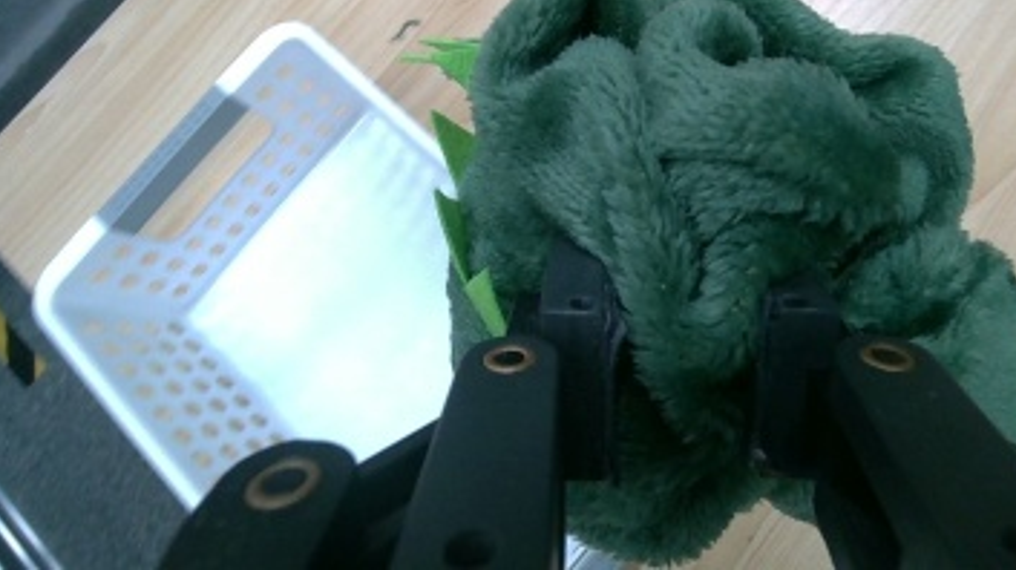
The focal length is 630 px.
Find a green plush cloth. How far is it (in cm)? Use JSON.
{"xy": [723, 139], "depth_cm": 7.7}
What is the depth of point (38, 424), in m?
0.992
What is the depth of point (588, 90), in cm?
8.2
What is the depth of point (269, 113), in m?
0.302
